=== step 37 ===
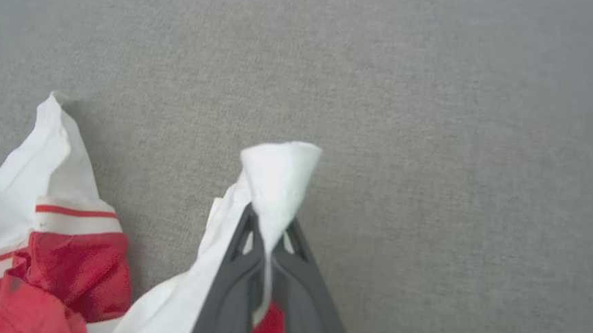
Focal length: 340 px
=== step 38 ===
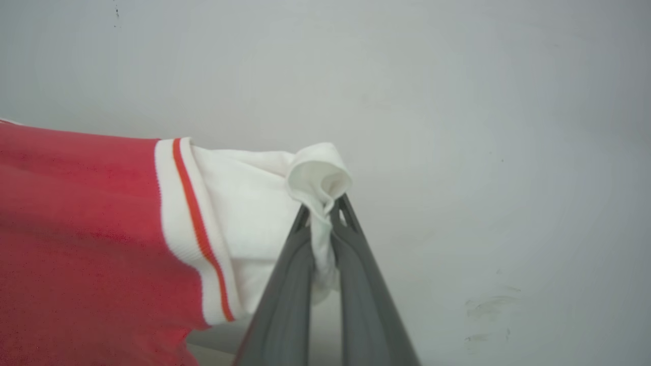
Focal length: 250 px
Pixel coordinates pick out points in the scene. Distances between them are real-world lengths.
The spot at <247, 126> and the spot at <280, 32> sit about 126 mm from each other.
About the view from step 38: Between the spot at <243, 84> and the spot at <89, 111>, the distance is 231 mm.
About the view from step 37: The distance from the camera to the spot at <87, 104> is 239 mm.
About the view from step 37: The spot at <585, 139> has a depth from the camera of 234 mm.
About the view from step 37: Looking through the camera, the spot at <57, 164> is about 197 mm away.
